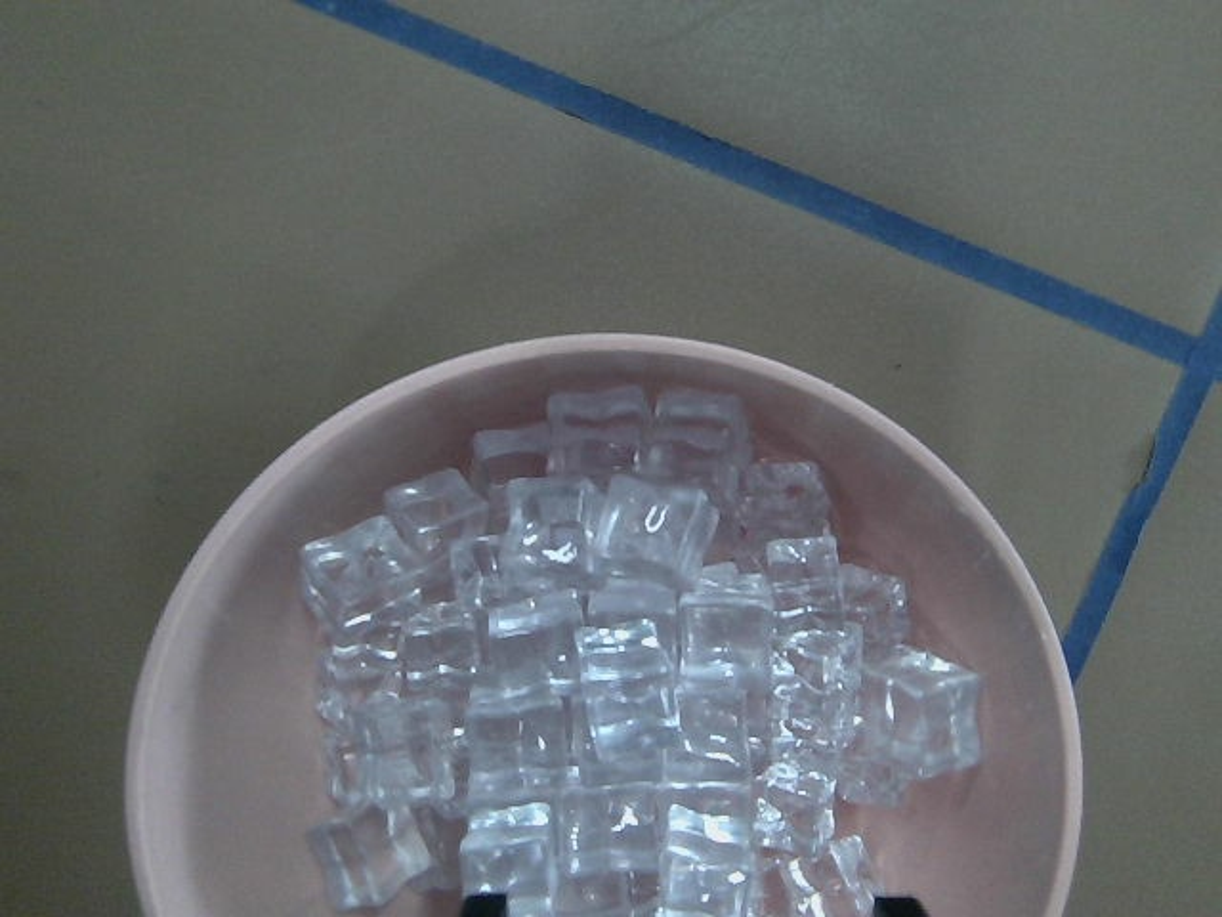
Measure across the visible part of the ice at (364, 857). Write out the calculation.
Actual size ≈ 2.6 cm
Endpoints: (326, 874), (419, 834)
Size in the image = √((419 - 326)² + (874 - 834)²) = 101 px
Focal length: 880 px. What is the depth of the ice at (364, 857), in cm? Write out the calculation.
Distance = focal length × actual size / size in the image = 880 × 2.6 / 101 = 22.7 cm
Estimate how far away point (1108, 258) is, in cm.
27.4
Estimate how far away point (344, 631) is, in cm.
23.2
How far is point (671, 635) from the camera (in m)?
0.221
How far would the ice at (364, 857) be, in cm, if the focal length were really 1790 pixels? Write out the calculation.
Distance = focal length × actual size / size in the image = 1790 × 2.6 / 101 = 46.1 cm
